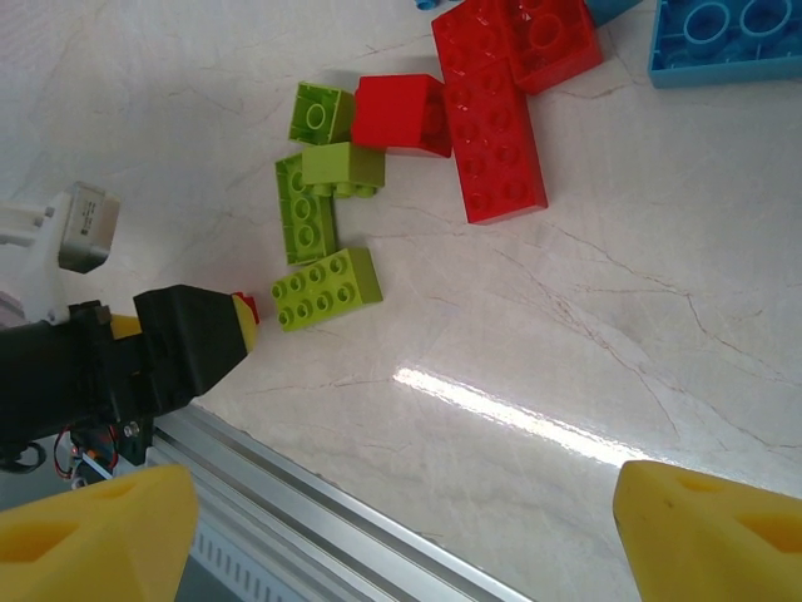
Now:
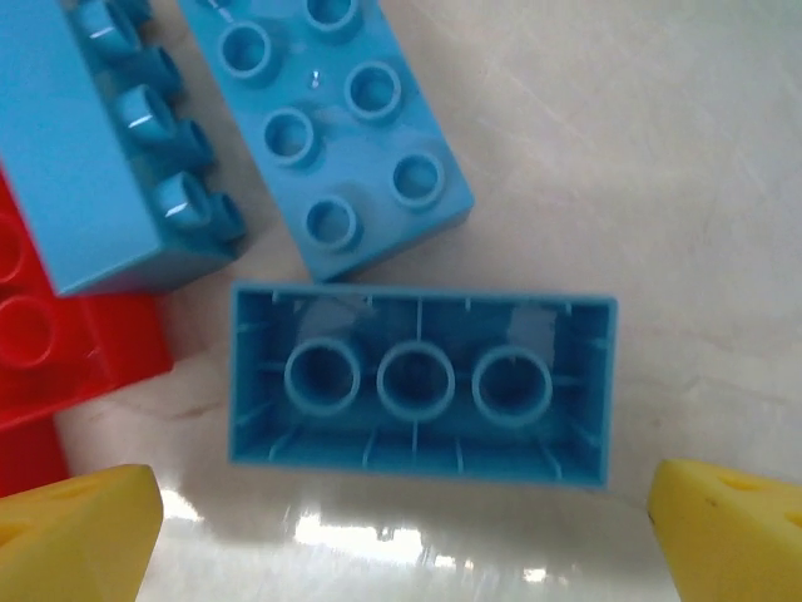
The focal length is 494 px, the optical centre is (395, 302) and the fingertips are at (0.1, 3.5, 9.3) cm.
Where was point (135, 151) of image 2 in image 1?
out of view
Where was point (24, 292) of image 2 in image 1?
[545, 12]
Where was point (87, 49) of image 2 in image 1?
out of view
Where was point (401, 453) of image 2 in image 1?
[749, 58]
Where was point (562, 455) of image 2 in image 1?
out of view
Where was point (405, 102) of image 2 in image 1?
out of view
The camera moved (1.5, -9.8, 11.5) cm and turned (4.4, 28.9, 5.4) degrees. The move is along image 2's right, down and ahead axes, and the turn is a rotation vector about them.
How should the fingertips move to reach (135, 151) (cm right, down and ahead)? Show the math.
Same point in image 1: out of view, so can't triangulate
Depth: about 7.9 cm
Right of the camera = (x - centre x) * depth / focal length = (135 - 395) * 7.9 / 494 = -4.2 cm
Down from the camera = (y - centre y) * depth / focal length = (151 - 302) * 7.9 / 494 = -2.4 cm
From the fingertips = (right, down, depth) - fingertips = (-4.2, -2.4, 7.9) - (0.1, 3.5, 9.3) = (-4.3, -5.9, -1.4) cm
Between the fingers? no
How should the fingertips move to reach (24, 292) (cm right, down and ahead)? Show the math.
Same point in image 1: (545, 12)
Lens distortion: small
Corrected for the turn = (545, 12) rotated by (-4.4, -28.9, -5.4) degrees = (264, 63)
Shift in x = 264 - 24 = 240 px
Pixels from centre = 264 - 395 = -131 px
Depth = (focal length * move right - pixels from centre * move ahead) / shift = (494 * 1.5 - (-131) * 11.5) / 240 = (741 - (-1506.5)) / 240 = 2247.5 / 240 = 9.4 cm
Right of the camera = (x - centre x) * depth / focal length = (24 - 395) * 9.4 / 494 = -7.1 cm
Down from the camera = (y - centre y) * depth / focal length = (292 - 302) * 9.4 / 494 = -0.2 cm
From the fingertips = (right, down, depth) - fingertips = (-7.1, -0.2, 9.4) - (0.1, 3.5, 9.3) = (-7.2, -3.7, 0.1) cm
Between the fingers? no
